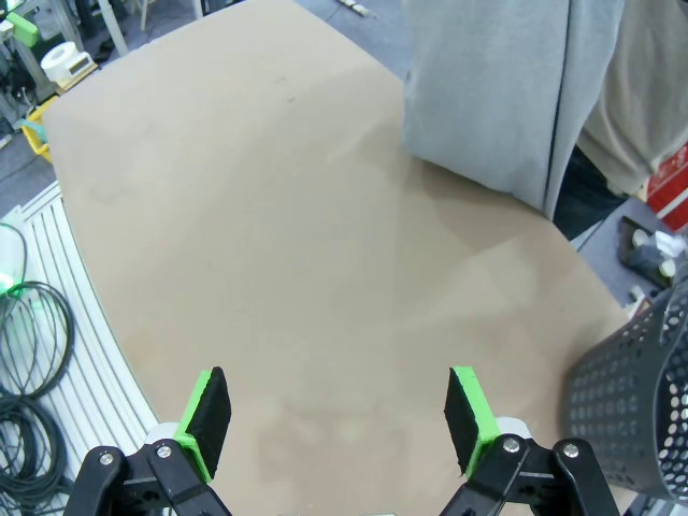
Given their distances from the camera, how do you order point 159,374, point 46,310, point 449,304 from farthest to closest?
point 46,310
point 449,304
point 159,374

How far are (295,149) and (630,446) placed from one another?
56.1 cm

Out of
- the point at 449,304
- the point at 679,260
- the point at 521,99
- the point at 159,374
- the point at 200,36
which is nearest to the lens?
the point at 521,99

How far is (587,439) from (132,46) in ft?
8.99

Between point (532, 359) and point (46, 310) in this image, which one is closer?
point (532, 359)

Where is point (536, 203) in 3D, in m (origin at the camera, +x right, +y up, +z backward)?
(0.281, 0.100, -0.520)

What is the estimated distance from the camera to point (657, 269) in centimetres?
152.1

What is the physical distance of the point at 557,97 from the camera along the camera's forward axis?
366mm

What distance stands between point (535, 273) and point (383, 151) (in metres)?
0.28

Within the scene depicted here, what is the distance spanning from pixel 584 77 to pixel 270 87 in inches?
19.14

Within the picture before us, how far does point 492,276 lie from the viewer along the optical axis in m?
0.50

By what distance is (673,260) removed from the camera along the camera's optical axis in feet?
4.93

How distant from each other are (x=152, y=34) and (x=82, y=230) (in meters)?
2.21

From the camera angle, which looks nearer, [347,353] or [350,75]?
[347,353]

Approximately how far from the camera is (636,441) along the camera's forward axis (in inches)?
10.02

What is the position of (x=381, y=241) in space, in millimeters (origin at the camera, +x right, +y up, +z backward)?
(47, 40, -508)

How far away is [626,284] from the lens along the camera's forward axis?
4.986 ft

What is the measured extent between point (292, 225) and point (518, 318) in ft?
1.06

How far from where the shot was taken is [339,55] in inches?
25.53

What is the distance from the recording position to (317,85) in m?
0.61

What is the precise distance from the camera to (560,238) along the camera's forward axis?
0.53 m

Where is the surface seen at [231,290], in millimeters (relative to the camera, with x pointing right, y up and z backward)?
(-140, -23, -472)

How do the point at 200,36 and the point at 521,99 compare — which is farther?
the point at 200,36
